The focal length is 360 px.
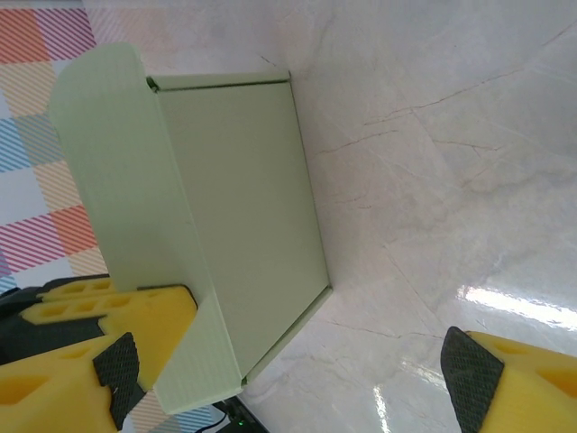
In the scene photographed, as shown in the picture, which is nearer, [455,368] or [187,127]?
[455,368]

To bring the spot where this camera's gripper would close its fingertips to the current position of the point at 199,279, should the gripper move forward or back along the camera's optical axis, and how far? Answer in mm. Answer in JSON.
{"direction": "forward", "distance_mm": 65}

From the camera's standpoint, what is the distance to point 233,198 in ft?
0.568

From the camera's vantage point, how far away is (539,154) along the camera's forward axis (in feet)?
0.401

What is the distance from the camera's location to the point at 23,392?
71 millimetres

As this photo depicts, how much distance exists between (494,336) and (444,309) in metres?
0.100

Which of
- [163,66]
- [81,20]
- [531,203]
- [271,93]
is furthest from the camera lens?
[81,20]

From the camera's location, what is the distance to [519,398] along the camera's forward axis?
0.209ft

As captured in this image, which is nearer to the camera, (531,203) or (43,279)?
(531,203)

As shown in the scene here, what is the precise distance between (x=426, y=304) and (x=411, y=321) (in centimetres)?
1.8

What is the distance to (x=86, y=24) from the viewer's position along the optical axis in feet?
2.165

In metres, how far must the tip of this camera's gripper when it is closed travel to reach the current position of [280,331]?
0.110

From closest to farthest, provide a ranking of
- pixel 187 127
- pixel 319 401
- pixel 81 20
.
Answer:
pixel 187 127 → pixel 319 401 → pixel 81 20

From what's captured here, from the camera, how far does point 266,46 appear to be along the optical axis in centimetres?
22.9

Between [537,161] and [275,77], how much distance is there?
0.141m

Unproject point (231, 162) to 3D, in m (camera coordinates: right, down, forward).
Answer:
(-0.026, -0.027, 0.172)

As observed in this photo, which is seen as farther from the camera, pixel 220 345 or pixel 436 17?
pixel 220 345

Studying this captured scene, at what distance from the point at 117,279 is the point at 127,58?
0.310ft

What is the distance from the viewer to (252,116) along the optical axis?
0.188m

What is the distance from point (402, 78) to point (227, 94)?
82 mm

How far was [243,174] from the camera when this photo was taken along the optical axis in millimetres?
180

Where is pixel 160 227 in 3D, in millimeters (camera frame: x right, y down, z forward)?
(-54, 4, 153)

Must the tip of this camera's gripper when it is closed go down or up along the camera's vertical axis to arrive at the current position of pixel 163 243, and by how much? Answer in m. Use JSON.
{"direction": "up", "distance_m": 0.024}

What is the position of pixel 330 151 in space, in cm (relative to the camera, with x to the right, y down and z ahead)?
(2.7, -4.0, 21.0)

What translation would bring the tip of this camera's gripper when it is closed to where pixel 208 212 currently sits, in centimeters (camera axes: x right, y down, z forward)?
(-3.5, -3.7, 6.6)

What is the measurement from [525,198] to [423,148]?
4.6 centimetres

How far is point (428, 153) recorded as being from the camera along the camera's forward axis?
0.158 meters
